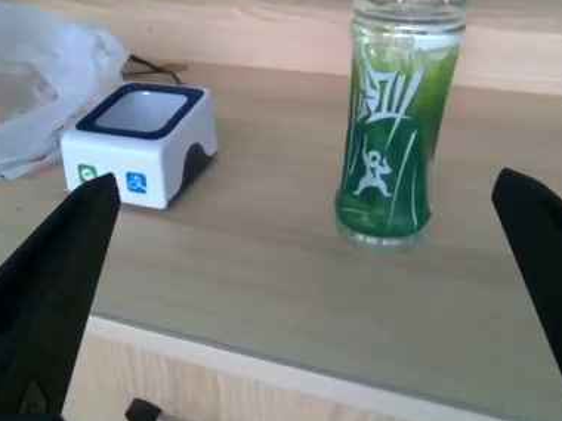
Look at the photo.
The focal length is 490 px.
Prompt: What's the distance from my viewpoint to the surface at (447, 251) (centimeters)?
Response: 35 centimeters

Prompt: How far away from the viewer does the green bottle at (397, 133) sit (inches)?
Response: 12 inches

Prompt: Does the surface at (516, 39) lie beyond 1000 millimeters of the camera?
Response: No

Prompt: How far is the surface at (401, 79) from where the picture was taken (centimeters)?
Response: 28 centimeters

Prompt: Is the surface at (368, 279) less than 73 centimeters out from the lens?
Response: Yes

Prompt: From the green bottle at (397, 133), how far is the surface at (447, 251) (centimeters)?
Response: 10 centimeters

